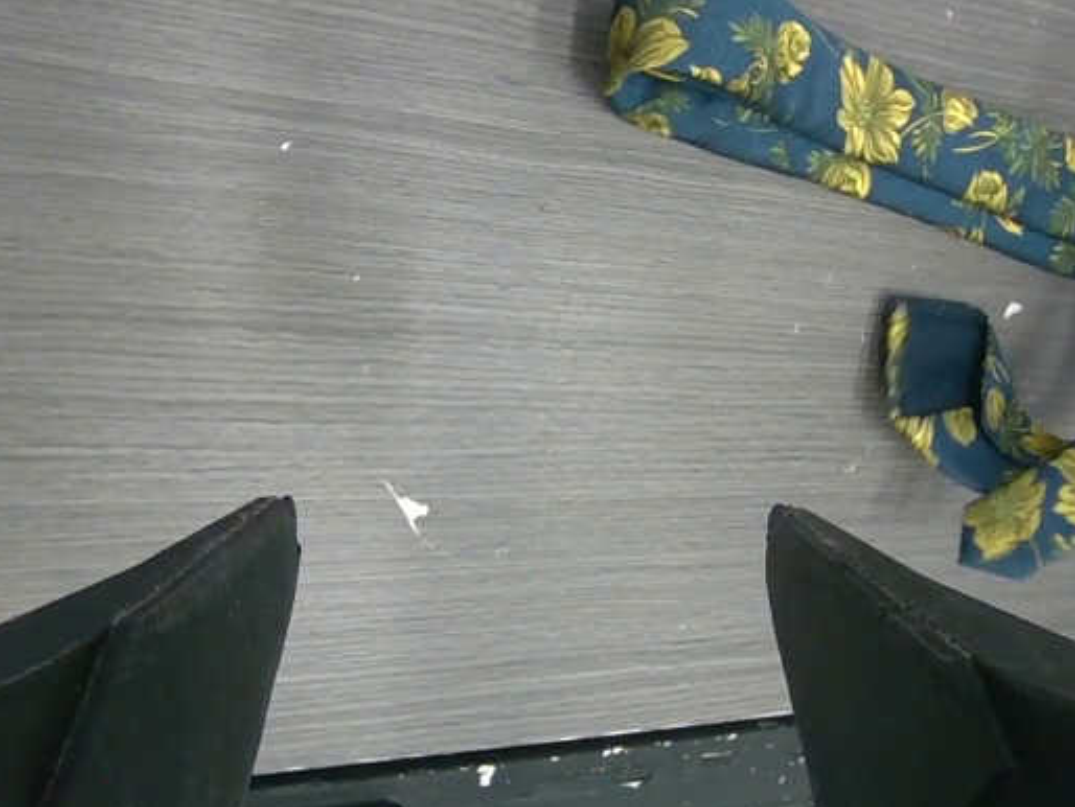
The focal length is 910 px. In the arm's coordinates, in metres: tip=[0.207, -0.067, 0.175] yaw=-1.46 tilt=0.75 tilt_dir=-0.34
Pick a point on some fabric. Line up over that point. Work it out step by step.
Fabric: pixel (737, 80)
Spot straight below the gripper: (347, 364)
Gap right in the picture ≈ 0.120 m
Gap up in the picture ≈ 0.091 m
Picture right, in the arm's axes = (cos(yaw), sin(yaw)) = (cos(-1.46), sin(-1.46)) = (0.111, -0.994)
Picture up, in the arm's axes = (-sin(yaw), cos(yaw)) = (0.994, 0.111)
Move = gap right × picture right + gap up × picture up = 0.120 × (0.111, -0.994) + 0.091 × (0.994, 0.111) = (0.104, -0.109) m
New position = tip + move = (0.207, -0.067) + (0.104, -0.109) = (0.311, -0.176) m
Length of the move = √(0.104² + (-0.109)²) = 0.151 m
Lined up already (within 0.02 m)? 0.151 ≥ 0.02, so no
